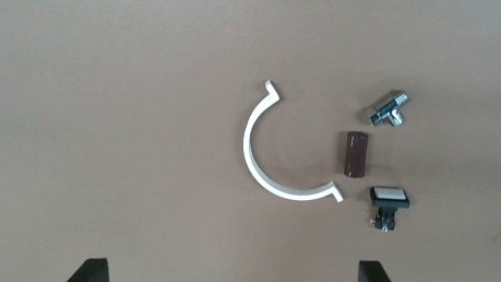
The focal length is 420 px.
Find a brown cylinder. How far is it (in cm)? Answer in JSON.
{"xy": [357, 139], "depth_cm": 58.1}
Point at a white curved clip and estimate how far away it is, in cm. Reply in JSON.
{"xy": [270, 185], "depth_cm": 60.9}
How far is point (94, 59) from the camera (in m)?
0.600
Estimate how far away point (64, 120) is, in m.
0.624
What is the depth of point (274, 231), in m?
0.646
